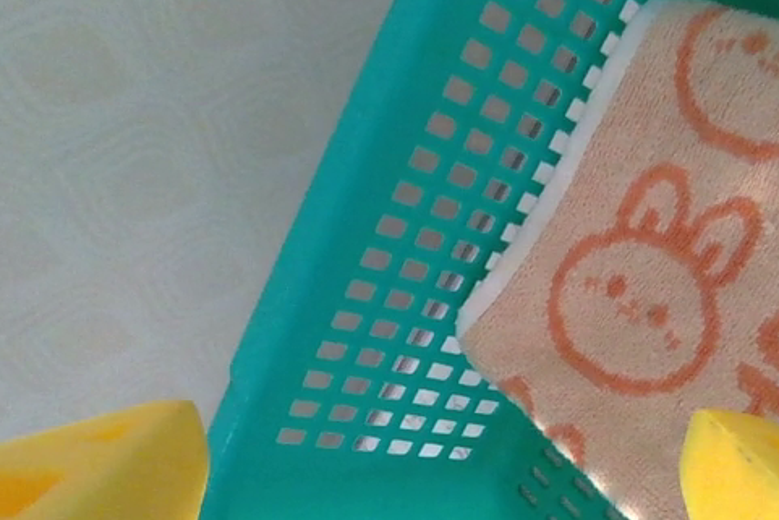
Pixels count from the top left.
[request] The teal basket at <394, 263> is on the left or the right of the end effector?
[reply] Left
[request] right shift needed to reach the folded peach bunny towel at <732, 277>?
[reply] Yep
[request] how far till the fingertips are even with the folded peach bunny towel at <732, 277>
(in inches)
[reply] 2.8 in
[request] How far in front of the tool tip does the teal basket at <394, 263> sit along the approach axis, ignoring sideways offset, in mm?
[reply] 88 mm
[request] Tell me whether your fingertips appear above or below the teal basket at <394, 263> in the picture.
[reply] Below
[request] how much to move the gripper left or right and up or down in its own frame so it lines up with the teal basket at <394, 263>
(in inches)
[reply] 0.6 in left / 0.9 in down
